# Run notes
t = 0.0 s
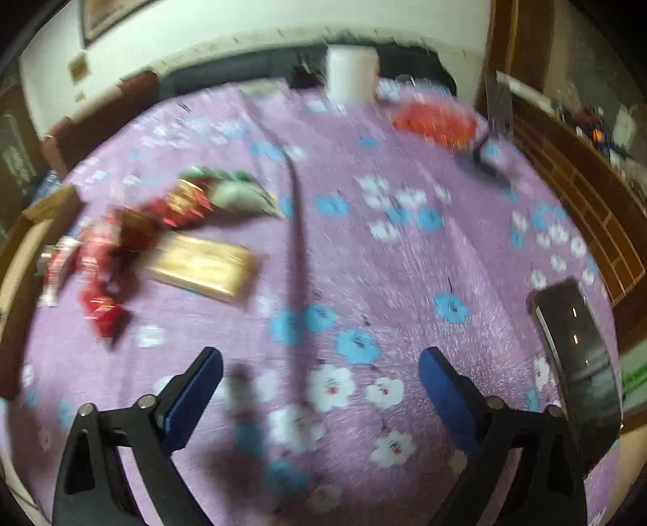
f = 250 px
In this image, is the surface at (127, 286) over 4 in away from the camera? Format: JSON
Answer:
{"value": true}
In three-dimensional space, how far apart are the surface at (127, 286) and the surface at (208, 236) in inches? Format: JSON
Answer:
{"value_in": 3.1}
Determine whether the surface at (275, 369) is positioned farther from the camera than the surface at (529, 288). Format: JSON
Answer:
{"value": false}
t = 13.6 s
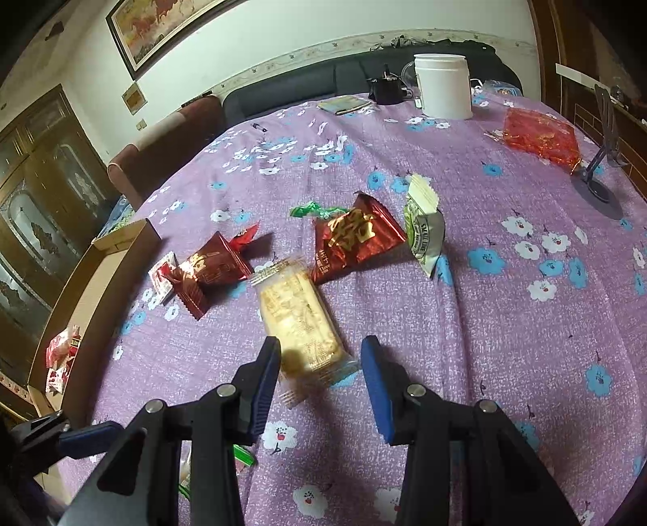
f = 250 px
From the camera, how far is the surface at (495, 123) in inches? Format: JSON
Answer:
{"value_in": 9.4}
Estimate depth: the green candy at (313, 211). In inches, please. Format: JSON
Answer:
{"value_in": 8.5}
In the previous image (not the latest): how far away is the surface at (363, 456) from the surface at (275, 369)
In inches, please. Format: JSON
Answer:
{"value_in": 2.5}
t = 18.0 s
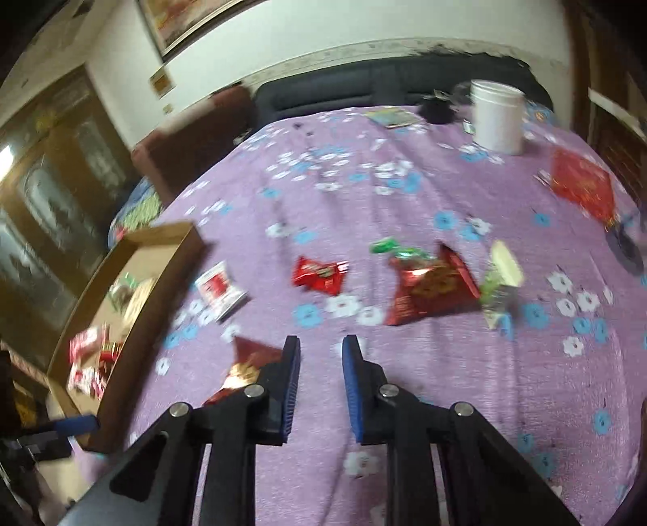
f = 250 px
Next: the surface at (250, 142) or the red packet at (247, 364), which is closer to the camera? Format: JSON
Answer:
{"value": "red packet at (247, 364)"}
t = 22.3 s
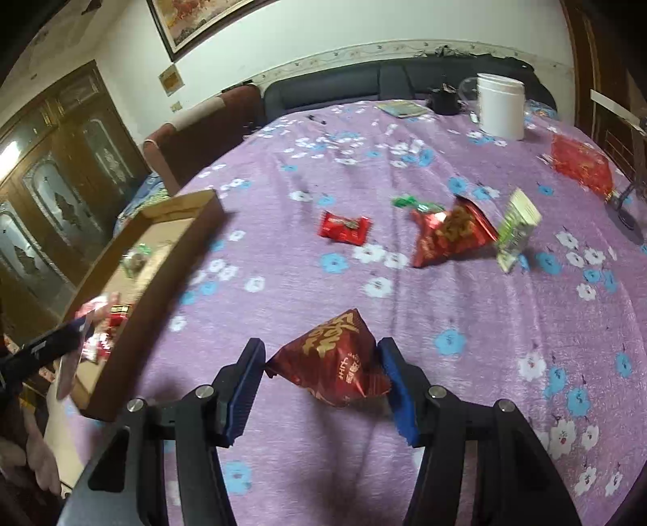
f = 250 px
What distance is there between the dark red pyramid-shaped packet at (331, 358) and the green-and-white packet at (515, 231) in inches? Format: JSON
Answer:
{"value_in": 5.8}
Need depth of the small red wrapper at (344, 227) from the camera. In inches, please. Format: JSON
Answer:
{"value_in": 8.3}
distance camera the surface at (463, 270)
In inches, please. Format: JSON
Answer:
{"value_in": 6.4}
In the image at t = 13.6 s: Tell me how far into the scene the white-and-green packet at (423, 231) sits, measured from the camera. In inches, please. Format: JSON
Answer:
{"value_in": 4.8}
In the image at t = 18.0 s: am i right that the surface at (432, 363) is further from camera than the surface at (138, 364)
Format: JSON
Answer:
{"value": false}
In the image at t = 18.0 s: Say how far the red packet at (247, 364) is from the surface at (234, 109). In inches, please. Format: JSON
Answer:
{"value_in": 70.9}
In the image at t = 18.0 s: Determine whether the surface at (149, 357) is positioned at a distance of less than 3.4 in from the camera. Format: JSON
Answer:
{"value": false}
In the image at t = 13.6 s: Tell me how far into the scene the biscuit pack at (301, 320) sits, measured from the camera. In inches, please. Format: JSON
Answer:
{"value_in": 5.5}
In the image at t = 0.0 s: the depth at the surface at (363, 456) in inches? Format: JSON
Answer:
{"value_in": 3.7}
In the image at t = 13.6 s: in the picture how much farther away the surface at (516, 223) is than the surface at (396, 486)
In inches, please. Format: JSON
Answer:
{"value_in": 2.5}
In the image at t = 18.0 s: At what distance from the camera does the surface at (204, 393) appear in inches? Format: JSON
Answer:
{"value_in": 6.9}
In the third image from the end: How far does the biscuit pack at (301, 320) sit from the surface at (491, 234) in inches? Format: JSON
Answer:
{"value_in": 5.7}
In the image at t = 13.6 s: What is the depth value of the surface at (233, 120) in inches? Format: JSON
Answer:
{"value_in": 52.9}
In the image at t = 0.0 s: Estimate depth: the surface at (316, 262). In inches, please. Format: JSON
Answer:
{"value_in": 6.2}
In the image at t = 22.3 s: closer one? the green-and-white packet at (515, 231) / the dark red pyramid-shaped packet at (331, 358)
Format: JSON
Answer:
{"value": "dark red pyramid-shaped packet"}
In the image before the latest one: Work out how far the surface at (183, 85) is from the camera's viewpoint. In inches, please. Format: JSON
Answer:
{"value_in": 57.8}
